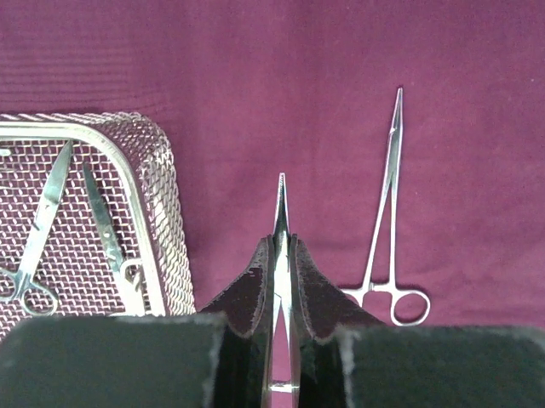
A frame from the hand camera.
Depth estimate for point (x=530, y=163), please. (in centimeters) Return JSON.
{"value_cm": 21}
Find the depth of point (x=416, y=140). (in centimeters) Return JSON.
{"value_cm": 21}
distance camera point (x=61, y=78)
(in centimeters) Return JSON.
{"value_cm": 21}
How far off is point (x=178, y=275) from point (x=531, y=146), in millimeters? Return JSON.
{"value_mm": 217}
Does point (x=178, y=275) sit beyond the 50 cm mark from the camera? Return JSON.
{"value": false}
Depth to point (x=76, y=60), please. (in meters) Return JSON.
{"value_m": 0.21}
